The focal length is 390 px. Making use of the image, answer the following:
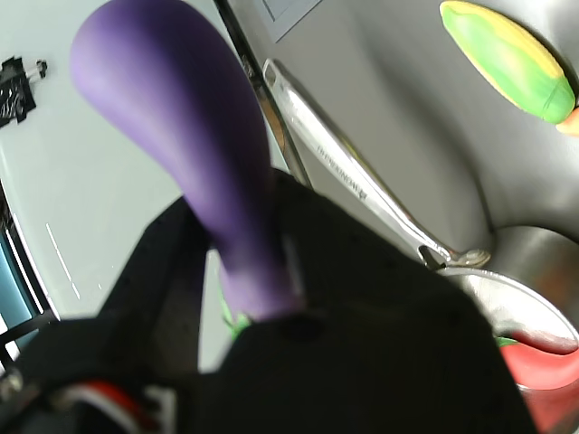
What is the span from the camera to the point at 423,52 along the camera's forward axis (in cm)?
28.9

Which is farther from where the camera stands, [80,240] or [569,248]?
[80,240]

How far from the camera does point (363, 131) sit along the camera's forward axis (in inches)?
16.00

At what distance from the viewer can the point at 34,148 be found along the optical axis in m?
0.36

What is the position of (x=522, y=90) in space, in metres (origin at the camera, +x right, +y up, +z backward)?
(0.152, 0.081, -0.193)

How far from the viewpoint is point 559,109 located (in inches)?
7.19

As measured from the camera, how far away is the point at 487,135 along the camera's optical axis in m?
0.28

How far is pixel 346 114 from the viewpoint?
0.41m

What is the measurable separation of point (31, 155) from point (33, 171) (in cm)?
1.8

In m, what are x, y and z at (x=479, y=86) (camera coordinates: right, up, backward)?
(0.157, 0.105, -0.259)

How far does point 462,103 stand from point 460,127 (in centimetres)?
2.2

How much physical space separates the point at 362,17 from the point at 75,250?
1.297ft

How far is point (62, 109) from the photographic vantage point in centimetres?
37.8

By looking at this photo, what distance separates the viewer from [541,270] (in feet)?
0.68

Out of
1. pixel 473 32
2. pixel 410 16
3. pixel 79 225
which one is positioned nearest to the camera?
pixel 473 32

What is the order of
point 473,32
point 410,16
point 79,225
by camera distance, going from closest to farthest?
point 473,32
point 410,16
point 79,225

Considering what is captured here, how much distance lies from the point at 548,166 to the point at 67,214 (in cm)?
47.7

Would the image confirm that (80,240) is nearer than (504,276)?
No

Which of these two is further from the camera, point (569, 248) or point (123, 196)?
point (123, 196)

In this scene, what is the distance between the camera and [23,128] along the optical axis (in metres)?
0.35

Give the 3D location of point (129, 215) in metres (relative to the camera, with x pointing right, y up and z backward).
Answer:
(-0.176, 0.005, -0.433)

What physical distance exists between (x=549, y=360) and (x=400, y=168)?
0.26 m

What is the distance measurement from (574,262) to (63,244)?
1.625ft
